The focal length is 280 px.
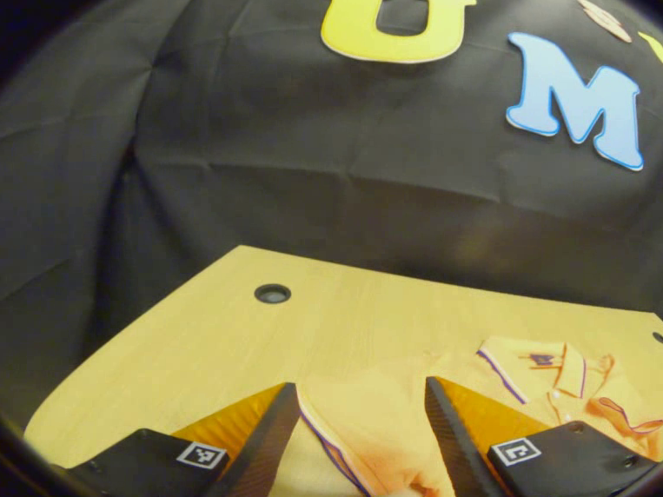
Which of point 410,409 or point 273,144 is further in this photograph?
point 273,144

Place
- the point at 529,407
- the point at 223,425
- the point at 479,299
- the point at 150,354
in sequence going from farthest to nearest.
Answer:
the point at 479,299, the point at 150,354, the point at 529,407, the point at 223,425

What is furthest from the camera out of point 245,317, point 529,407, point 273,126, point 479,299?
point 273,126

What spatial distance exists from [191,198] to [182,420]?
58.5cm

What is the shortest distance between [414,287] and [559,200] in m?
0.376

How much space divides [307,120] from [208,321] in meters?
0.465

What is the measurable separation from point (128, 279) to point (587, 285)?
4.243 feet

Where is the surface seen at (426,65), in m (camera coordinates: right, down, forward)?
(0.181, -0.437, 0.434)

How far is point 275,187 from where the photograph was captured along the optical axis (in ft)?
1.901

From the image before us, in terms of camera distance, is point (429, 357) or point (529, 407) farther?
point (429, 357)

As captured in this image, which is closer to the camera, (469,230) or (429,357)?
(429,357)

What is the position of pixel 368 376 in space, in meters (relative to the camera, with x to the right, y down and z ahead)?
(0.039, 0.164, 0.281)

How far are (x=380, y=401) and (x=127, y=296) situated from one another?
2.775ft

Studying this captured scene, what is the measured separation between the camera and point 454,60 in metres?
0.416

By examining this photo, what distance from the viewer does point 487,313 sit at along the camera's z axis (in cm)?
40.8

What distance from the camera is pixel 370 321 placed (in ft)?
1.271

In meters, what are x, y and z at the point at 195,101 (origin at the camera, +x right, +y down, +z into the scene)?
(-0.352, -0.416, 0.541)

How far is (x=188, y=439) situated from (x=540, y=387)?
36.4 centimetres

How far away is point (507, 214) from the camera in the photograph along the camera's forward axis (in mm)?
477

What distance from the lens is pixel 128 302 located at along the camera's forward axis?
0.704 m

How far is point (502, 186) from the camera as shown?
470 mm

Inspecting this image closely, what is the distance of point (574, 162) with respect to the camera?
387 mm

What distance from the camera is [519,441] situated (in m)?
0.053
